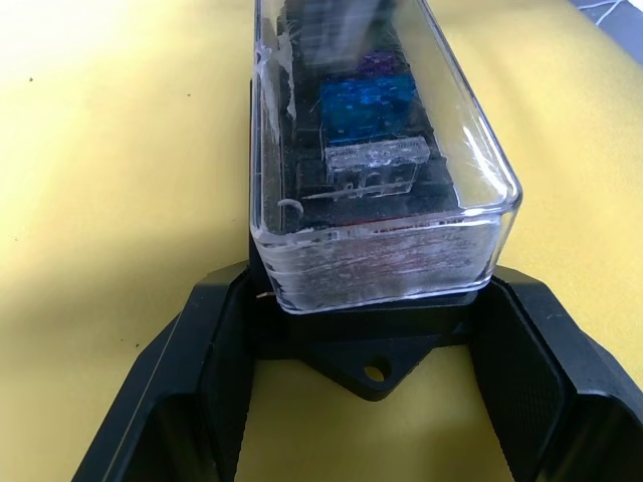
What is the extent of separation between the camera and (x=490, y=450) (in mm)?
81

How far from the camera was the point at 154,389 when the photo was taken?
5.9 cm

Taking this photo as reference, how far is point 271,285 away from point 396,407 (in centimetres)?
4.0

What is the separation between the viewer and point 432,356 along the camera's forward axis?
91 millimetres

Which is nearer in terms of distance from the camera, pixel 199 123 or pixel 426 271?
pixel 426 271

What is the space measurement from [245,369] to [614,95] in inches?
6.08

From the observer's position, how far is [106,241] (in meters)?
0.113

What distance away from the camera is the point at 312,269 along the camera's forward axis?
6.7 cm

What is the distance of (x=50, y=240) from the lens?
114mm

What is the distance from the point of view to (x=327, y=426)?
8.4 centimetres

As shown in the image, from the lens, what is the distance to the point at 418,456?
8.1 cm

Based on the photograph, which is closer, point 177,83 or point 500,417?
point 500,417

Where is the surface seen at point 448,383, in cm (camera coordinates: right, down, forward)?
(2.9, 3.3, 8.9)

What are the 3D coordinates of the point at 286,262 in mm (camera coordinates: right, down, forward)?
(-5, 4, 65)

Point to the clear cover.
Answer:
[383,152]

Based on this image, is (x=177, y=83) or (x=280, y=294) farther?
(x=177, y=83)

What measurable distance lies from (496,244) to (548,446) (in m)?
0.034

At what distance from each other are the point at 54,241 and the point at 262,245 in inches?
3.34
